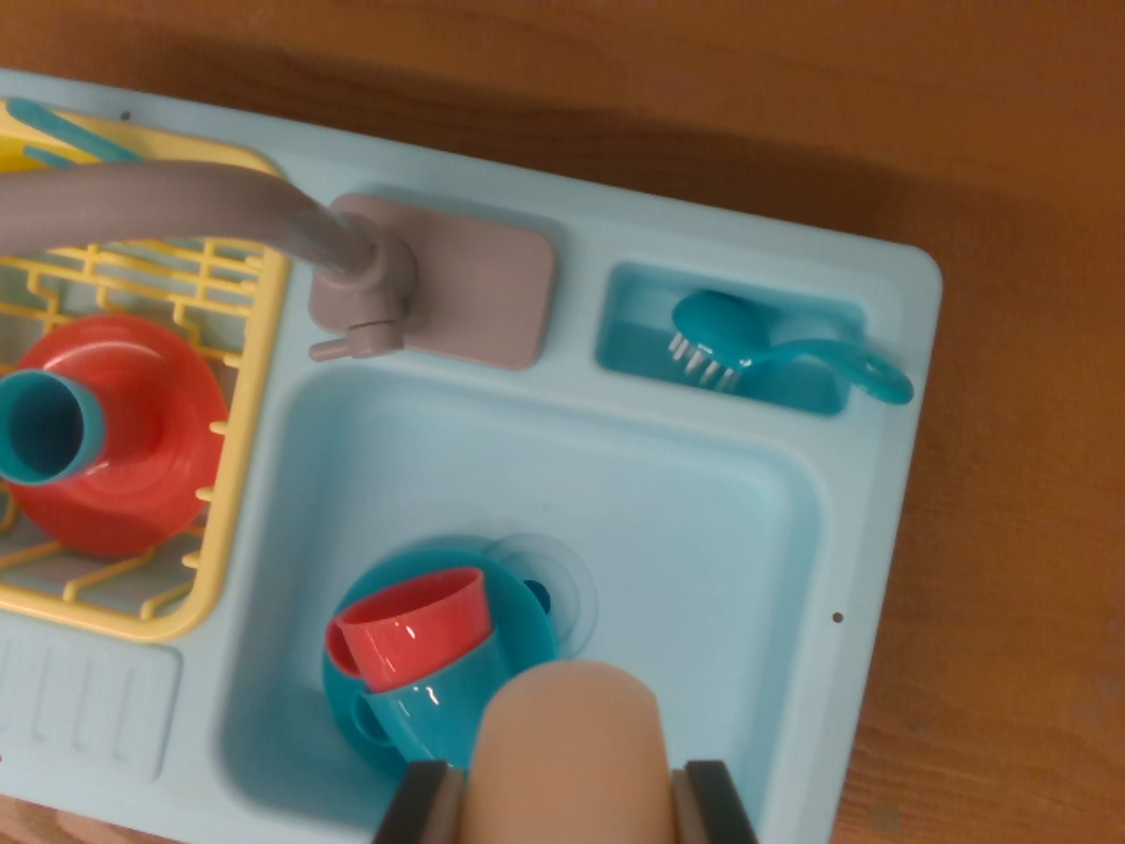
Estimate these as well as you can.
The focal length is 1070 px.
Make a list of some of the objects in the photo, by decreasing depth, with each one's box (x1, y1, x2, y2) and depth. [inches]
light blue toy sink: [0, 74, 940, 844]; 17.7 in
red plate: [12, 315, 227, 556]; 17.5 in
yellow dish rack: [0, 100, 288, 642]; 17.3 in
teal plate: [322, 549, 557, 767]; 17.0 in
teal cup: [0, 369, 105, 485]; 16.7 in
teal cup: [353, 631, 512, 770]; 15.8 in
red cup: [325, 568, 492, 693]; 15.6 in
teal utensil: [670, 292, 914, 404]; 15.5 in
teal utensil: [7, 98, 142, 162]; 14.6 in

